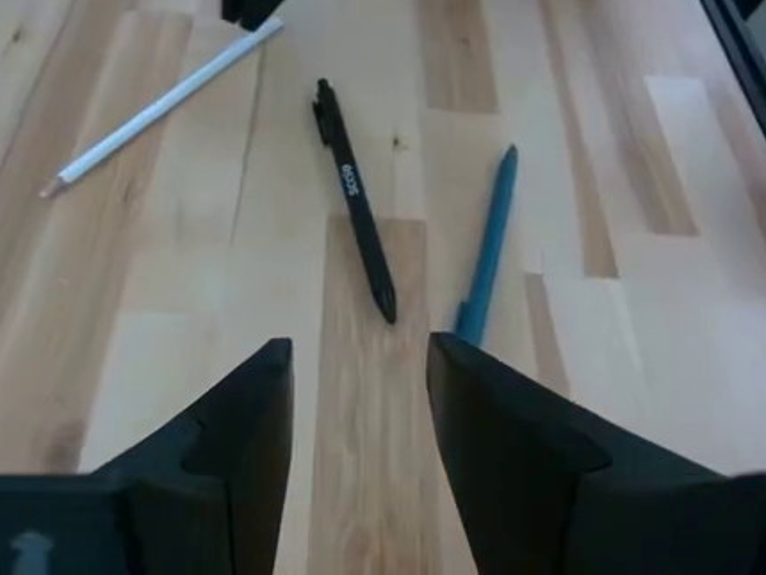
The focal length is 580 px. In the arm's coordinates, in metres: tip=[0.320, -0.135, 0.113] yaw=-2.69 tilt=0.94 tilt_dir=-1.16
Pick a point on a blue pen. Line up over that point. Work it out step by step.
Blue pen: at (474, 307)
Spot straight below the gripper: (318, 499)
Error right in the image ≈ 0.068 m
Error up in the image ≈ 0.076 m
Image right, in the arm's axes = (cos(yaw), sin(yaw)) = (cos(-2.69), sin(-2.69)) = (-0.900, -0.436)
Image up, in the arm's axes = (-sin(yaw), cos(yaw)) = (0.436, -0.900)
Move = error right × image right + error up × image up = 0.068 × (-0.900, -0.436) + 0.076 × (0.436, -0.900) = (-0.028, -0.098) m
Goal = tip + move = (0.320, -0.135) + (-0.028, -0.098) = (0.292, -0.233) m
Length of the move = √((-0.028)² + (-0.098)²) = 0.102 m
Already lined up (within 0.02 m)? 0.102 ≥ 0.02, so no
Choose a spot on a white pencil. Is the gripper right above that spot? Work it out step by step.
White pencil: at (98, 153)
Spot straight below the gripper: (318, 499)
Error right in the image ≈ -0.110 m
Error up in the image ≈ 0.163 m
Image right, in the arm's axes = (cos(yaw), sin(yaw)) = (cos(-2.69), sin(-2.69)) = (-0.900, -0.436)
Image up, in the arm's axes = (-sin(yaw), cos(yaw)) = (0.436, -0.900)
Move = error right × image right + error up × image up = -0.110 × (-0.900, -0.436) + 0.163 × (0.436, -0.900) = (0.170, -0.099) m
Goal = tip + move = (0.320, -0.135) + (0.170, -0.099) = (0.490, -0.234) m
Length of the move = √(0.170² + (-0.099)²) = 0.197 m
Lined up (within 0.02 m)? 0.197 ≥ 0.02, so no
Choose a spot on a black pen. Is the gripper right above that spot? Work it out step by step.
Black pen: at (328, 118)
Spot straight below the gripper: (318, 499)
Error right in the image ≈ 0.008 m
Error up in the image ≈ 0.185 m
Image right, in the arm's axes = (cos(yaw), sin(yaw)) = (cos(-2.69), sin(-2.69)) = (-0.900, -0.436)
Image up, in the arm's axes = (-sin(yaw), cos(yaw)) = (0.436, -0.900)
Move = error right × image right + error up × image up = 0.008 × (-0.900, -0.436) + 0.185 × (0.436, -0.900) = (0.073, -0.170) m
Goal = tip + move = (0.320, -0.135) + (0.073, -0.170) = (0.393, -0.305) m
Length of the move = √(0.073² + (-0.170)²) = 0.185 m
Lined up (within 0.02 m)? 0.185 ≥ 0.02, so no
